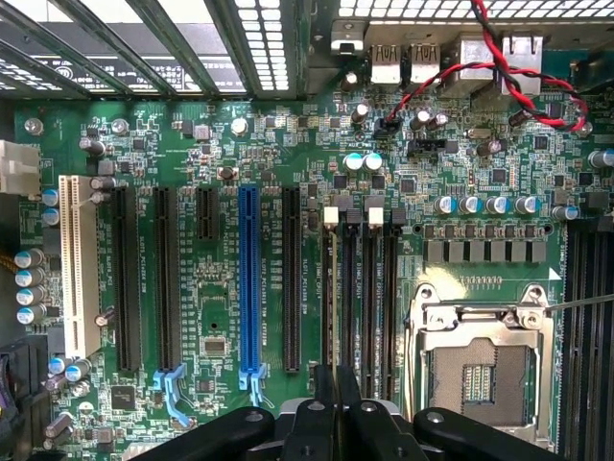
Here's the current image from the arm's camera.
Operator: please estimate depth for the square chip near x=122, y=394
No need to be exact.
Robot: 19 cm
